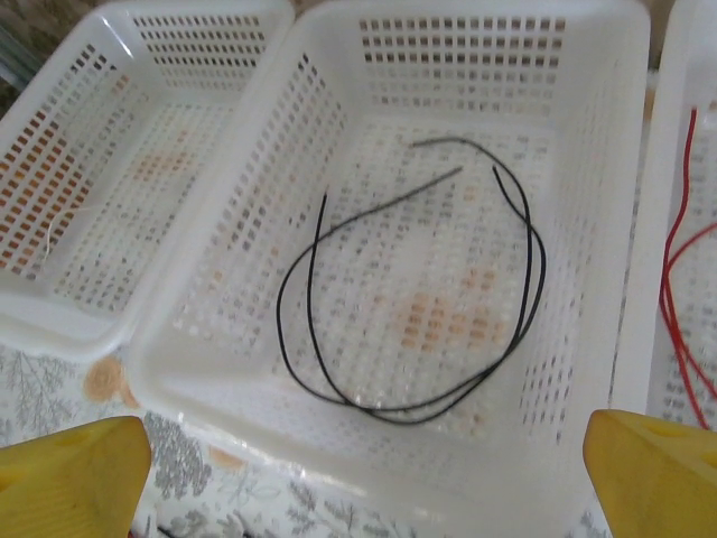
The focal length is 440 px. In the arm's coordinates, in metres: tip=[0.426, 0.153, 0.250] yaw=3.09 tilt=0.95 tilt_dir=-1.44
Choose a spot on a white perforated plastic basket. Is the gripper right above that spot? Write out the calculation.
White perforated plastic basket: pixel (641, 335)
Where the gripper would land: (437, 473)
Gap right in the picture ≈ 0.103 m
Gap up in the picture ≈ 0.053 m
Picture right, in the arm's axes = (cos(yaw), sin(yaw)) = (cos(3.09), sin(3.09)) = (-0.999, 0.052)
Picture up, in the arm's axes = (-sin(yaw), cos(yaw)) = (-0.052, -0.999)
Move = gap right × picture right + gap up × picture up = 0.103 × (-0.999, 0.052) + 0.053 × (-0.052, -0.999) = (-0.106, -0.048) m
New position = tip + move = (0.426, 0.153) + (-0.106, -0.048) = (0.320, 0.105) m
Distance to move = √((-0.106)² + (-0.048)²) = 0.116 m
Lined up (within 0.02 m)? 0.116 ≥ 0.02, so no
